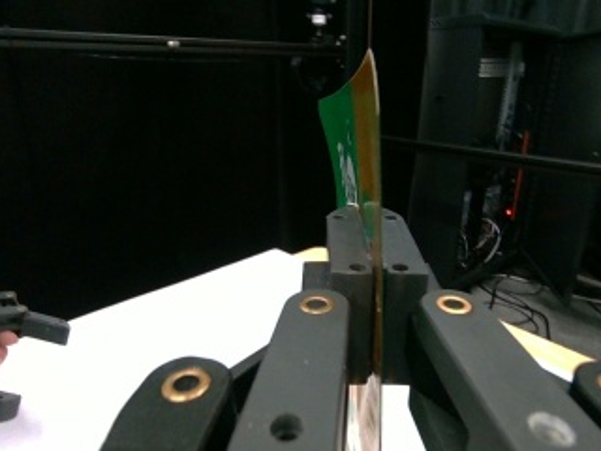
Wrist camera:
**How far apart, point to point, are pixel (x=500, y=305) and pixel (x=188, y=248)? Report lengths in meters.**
1.252 meters

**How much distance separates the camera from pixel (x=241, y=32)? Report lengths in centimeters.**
129.5 centimeters

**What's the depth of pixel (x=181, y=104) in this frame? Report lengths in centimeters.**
125.3 centimeters

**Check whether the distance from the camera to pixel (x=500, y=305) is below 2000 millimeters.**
yes

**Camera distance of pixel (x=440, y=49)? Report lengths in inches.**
56.9 inches

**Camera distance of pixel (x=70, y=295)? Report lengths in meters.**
1.198 meters

